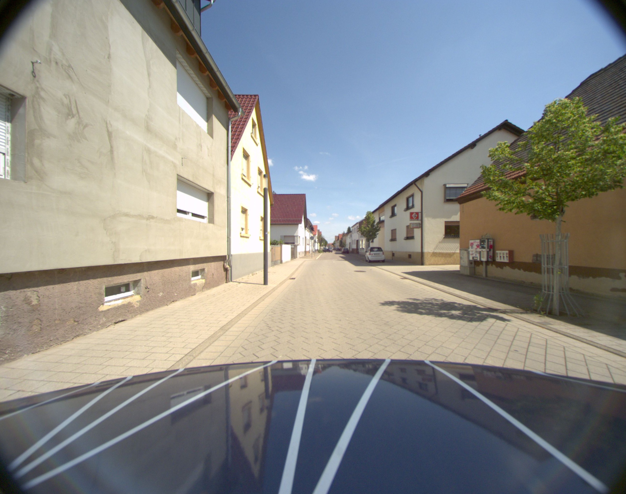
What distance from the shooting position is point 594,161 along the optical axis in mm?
4383

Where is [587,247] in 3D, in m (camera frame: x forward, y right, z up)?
(6.51, 8.11, 0.05)

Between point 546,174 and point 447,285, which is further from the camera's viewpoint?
point 447,285

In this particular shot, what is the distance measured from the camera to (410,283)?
32.6ft

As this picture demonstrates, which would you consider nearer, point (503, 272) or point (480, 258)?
point (503, 272)

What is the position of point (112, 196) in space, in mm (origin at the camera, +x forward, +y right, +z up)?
(3983, -3650, 954)

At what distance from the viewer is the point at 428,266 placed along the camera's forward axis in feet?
55.2

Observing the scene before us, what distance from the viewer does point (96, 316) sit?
3878mm

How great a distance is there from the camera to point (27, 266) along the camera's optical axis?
283 centimetres

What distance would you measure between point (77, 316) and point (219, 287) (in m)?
4.89

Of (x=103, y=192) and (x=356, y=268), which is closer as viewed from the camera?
(x=103, y=192)

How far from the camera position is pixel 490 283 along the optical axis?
923 cm

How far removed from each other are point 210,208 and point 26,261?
4941 mm

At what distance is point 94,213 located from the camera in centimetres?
365

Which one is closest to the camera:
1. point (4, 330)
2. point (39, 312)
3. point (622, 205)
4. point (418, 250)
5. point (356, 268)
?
point (4, 330)

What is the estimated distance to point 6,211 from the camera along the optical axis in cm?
265

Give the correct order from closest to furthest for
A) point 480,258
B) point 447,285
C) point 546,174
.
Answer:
point 546,174 < point 447,285 < point 480,258

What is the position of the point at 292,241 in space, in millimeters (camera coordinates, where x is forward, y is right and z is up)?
(31437, -3077, 1134)

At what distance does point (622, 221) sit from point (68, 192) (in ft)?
39.5

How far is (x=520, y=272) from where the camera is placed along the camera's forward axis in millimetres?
8771

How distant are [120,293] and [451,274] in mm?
13963

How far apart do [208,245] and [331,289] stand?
15.3 feet

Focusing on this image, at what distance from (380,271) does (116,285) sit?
12833 mm
